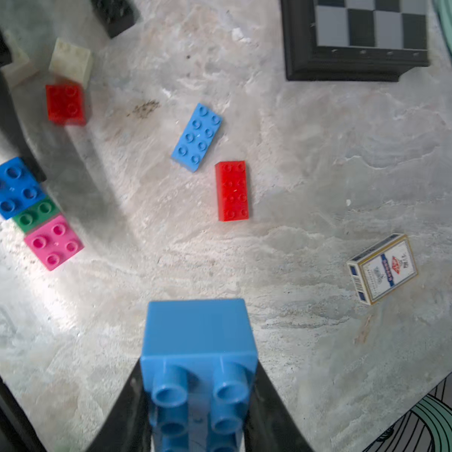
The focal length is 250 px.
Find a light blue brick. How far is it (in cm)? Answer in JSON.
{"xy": [196, 336], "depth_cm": 7.6}
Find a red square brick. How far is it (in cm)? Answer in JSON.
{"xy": [64, 103], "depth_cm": 24.6}
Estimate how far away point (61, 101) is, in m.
0.245
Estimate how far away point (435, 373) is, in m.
0.395
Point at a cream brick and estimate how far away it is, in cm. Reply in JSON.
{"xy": [71, 58], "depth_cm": 24.6}
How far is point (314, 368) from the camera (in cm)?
33.8
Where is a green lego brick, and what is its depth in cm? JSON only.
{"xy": [34, 215], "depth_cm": 18.8}
